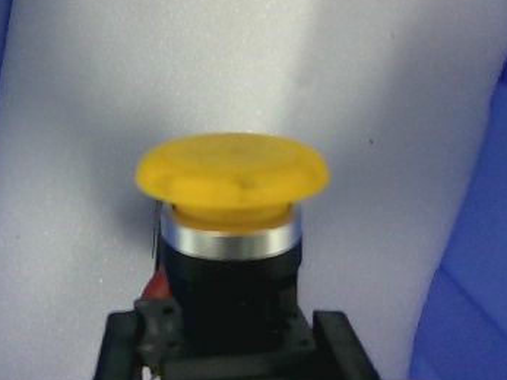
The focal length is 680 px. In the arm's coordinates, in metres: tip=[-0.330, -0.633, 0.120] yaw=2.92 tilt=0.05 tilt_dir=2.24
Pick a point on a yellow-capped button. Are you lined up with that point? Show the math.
Yellow-capped button: at (235, 183)
Where the gripper would land: (225, 351)
Gap right in the picture ≈ 0.003 m
Gap up in the picture ≈ 0.041 m
Picture right, in the arm's axes = (cos(yaw), sin(yaw)) = (cos(2.92), sin(2.92)) = (-0.976, 0.220)
Picture up, in the arm's axes = (-sin(yaw), cos(yaw)) = (-0.220, -0.976)
Move = gap right × picture right + gap up × picture up = 0.003 × (-0.976, 0.220) + 0.041 × (-0.220, -0.976) = (-0.012, -0.039) m
Goal = tip + move = (-0.330, -0.633) + (-0.012, -0.039) = (-0.342, -0.672) m
Distance to move = √((-0.012)² + (-0.039)²) = 0.041 m
Lined up (within 0.02 m)? 0.041 ≥ 0.02, so no
